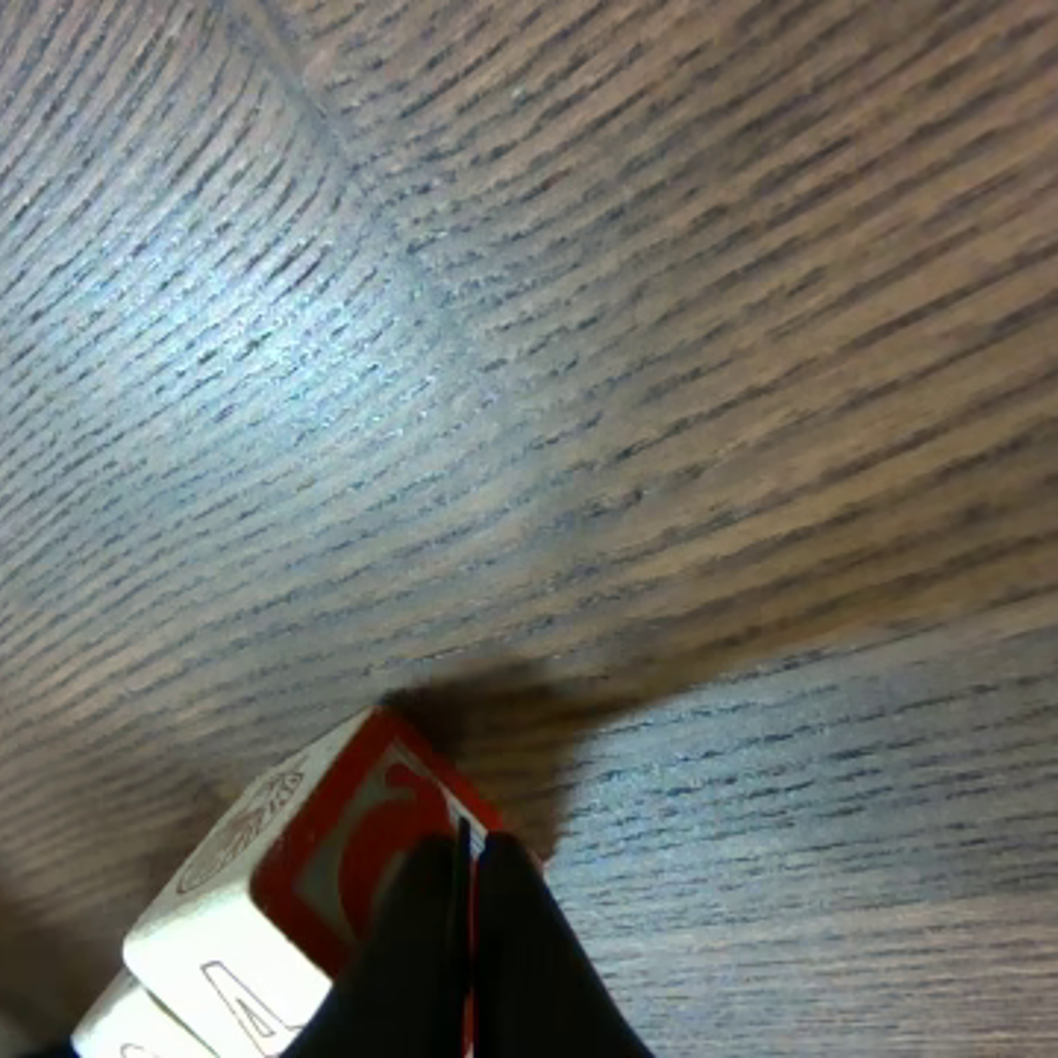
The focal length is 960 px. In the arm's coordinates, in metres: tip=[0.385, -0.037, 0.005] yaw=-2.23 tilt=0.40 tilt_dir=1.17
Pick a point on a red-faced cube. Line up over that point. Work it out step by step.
Red-faced cube: pixel (239, 941)
Where the gripper would land: (523, 768)
Error right in the picture ~ -0.018 m
Error up in the picture ~ -0.004 m
Picture right, in the arm's axes = (cos(yaw), sin(yaw)) = (cos(-2.23), sin(-2.23)) = (-0.612, -0.790)
Picture up, in the arm's axes = (-sin(yaw), cos(yaw)) = (0.790, -0.612)
Move = error right * picture right + error up * picture up = -0.018 * (-0.612, -0.790) + (-0.004) * (0.790, -0.612) = (0.008, 0.017) m
Goal = tip + move = (0.385, -0.037) + (0.008, 0.017) = (0.393, -0.020) m
Distance to move = sqrt(0.008**2 + 0.017**2) = 0.019 m
Lined up before moving (within 0.02 m)? 0.019 < 0.02, so yes
